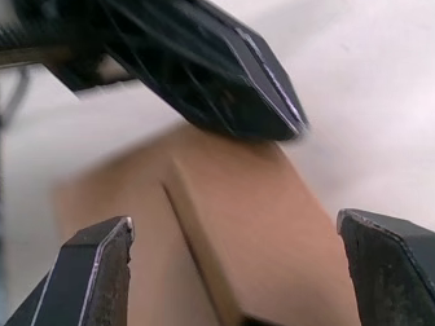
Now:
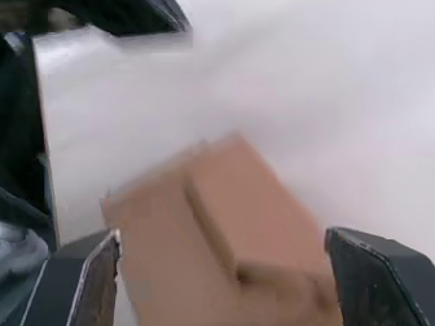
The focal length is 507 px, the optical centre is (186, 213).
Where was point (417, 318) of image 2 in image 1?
on the gripper
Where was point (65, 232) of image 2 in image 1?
[15, 222]
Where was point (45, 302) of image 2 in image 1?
on the gripper
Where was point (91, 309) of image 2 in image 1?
on the gripper
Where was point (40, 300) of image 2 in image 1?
on the gripper
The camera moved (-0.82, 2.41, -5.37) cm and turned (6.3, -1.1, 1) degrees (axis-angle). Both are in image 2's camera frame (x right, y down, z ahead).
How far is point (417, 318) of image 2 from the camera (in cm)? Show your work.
In image 1: it moves with the camera, so can't triangulate
Depth: about 6.3 cm
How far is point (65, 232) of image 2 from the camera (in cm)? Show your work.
In image 1: (15, 222)
Lens distortion: small
Without the rotation = (15, 222) rotated by (-6.3, 1.1, -1) degrees = (25, 281)
Parallax in y = 281 - 232 = 49 px
Pixels from centre = 281 - 213 = 68 px
Depth = (focal length * move down - pixels from centre * move ahead) / parallax = (507 * 2.41 - 68 * (-5.37)) / 49 = (1221.87 - (-365.16)) / 49 = 1587.03 / 49 = 32.4 cm
